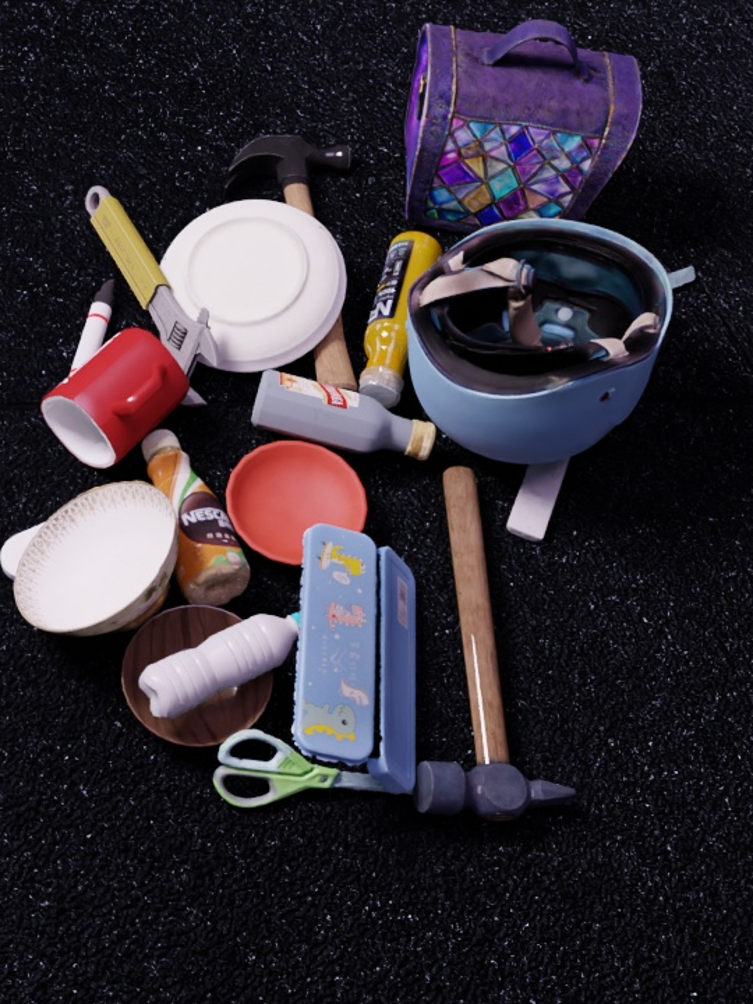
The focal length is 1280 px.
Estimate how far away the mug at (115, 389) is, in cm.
109.4
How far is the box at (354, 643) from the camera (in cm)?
101.4
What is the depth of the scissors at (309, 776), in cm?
100.1
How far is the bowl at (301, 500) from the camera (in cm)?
111.0
